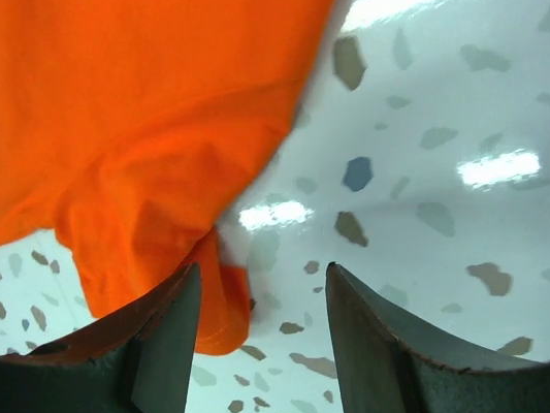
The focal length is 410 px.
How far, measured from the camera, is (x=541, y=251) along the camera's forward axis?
0.163 metres

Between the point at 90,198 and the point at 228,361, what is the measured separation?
123 millimetres

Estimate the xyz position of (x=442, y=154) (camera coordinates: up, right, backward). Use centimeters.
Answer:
(2.1, 6.6, -16.4)

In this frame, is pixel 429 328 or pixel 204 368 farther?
pixel 204 368

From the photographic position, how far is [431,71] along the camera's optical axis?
0.156 metres

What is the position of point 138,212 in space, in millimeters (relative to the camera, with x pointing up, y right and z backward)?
(-3, -64, -190)

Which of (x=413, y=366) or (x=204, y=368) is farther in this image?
(x=204, y=368)

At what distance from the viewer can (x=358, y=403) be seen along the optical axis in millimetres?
98

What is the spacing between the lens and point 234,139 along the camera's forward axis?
7.29 inches

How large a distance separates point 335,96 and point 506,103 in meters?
0.063

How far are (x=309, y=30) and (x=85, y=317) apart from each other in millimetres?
225

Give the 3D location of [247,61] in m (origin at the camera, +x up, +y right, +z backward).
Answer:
(0.061, -0.012, -0.174)

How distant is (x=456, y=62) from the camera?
0.499ft

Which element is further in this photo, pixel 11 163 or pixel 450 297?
pixel 11 163

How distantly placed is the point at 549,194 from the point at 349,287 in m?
0.096

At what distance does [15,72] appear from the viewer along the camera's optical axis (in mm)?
214

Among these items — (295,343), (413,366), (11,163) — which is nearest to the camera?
(413,366)

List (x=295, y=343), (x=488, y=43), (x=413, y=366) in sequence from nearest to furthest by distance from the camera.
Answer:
(x=413, y=366), (x=488, y=43), (x=295, y=343)

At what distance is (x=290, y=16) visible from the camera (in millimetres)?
164

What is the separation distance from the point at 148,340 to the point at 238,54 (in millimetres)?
131

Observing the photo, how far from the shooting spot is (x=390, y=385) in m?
0.073

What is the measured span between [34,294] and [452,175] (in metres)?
0.273

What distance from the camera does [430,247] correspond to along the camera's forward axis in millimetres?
177
